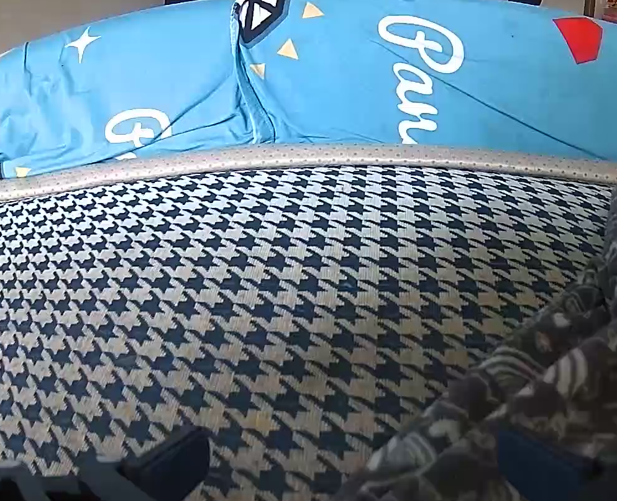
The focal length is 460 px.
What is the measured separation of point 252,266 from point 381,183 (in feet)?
0.472

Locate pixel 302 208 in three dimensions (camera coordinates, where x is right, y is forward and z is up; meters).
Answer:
(-0.005, 0.357, 0.032)

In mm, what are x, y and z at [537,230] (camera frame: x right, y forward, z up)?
(170, 317, 20)

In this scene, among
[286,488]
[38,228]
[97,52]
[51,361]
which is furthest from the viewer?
[97,52]

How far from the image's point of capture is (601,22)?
0.389m

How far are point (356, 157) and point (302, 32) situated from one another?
5.49 inches

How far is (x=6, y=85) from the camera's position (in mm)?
452

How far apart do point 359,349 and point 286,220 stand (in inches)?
5.35

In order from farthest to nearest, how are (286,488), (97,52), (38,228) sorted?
(97,52) > (38,228) > (286,488)

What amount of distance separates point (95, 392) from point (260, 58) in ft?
1.105

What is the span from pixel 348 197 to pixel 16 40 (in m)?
1.395

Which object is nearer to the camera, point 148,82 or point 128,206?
point 128,206

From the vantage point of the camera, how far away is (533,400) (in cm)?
15.7

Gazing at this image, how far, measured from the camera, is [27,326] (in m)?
0.278

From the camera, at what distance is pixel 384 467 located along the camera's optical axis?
0.514 feet

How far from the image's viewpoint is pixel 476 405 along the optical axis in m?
0.182

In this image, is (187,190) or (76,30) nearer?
(187,190)

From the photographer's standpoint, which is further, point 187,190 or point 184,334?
point 187,190

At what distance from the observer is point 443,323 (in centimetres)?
25.0

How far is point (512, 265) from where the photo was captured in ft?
0.937

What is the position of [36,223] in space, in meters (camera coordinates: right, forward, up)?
(-0.264, 0.395, 0.036)

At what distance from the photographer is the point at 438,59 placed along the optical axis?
411 mm

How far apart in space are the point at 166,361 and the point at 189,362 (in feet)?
0.046
